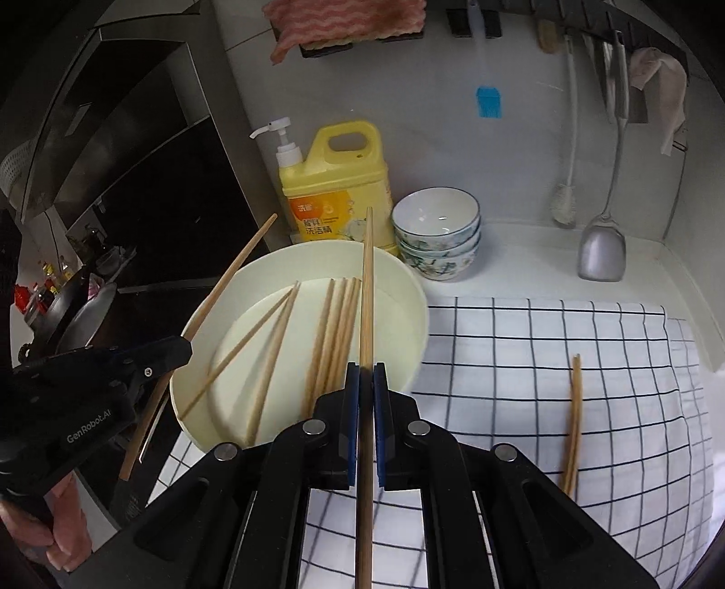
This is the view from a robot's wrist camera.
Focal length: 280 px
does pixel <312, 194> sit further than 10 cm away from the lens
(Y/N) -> Y
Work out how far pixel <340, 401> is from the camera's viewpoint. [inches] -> 3.6 in
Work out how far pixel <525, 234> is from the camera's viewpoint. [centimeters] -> 38.5 cm
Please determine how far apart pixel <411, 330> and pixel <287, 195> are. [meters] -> 0.233 m
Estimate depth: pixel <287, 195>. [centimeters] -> 33.6 cm
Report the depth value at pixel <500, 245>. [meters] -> 0.408 m
